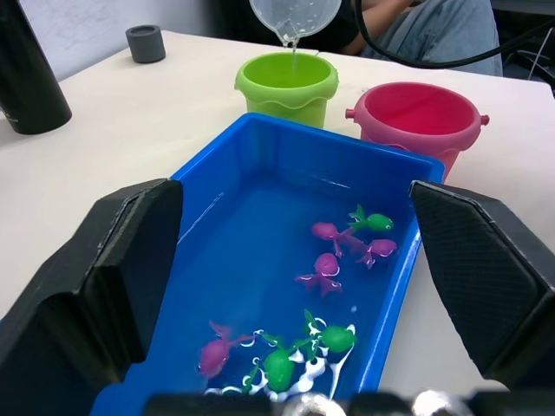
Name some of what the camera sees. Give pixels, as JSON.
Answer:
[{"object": "clear cup", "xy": [295, 13]}]

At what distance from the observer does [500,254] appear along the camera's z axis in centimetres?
6.3

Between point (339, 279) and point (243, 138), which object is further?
point (243, 138)

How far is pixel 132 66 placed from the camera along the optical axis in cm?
70.4

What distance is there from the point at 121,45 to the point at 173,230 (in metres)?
0.78

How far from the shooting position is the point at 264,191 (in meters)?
0.36

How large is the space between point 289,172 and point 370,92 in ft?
0.39

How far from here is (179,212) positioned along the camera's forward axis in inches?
3.64

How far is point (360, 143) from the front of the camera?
1.064 ft

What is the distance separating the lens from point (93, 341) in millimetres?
61

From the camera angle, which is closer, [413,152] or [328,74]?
[413,152]

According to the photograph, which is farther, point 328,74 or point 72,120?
point 72,120

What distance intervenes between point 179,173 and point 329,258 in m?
0.14

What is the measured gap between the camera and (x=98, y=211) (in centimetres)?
6.9

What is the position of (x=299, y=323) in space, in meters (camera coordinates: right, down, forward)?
(0.017, 0.091, 0.247)

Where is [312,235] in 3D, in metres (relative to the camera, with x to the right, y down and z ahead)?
(0.033, 0.033, 0.313)

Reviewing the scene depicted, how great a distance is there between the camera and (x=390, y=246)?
11.43 inches

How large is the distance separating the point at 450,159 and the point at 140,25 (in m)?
0.71
